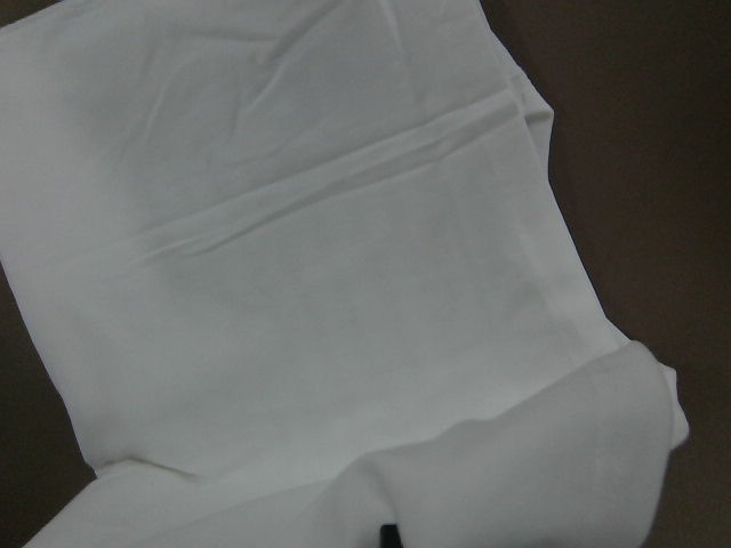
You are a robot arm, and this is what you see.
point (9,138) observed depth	0.33 m.
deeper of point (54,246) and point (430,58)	Point (54,246).
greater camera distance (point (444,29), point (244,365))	Point (244,365).
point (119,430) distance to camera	0.35 m.
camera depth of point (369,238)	0.29 m.
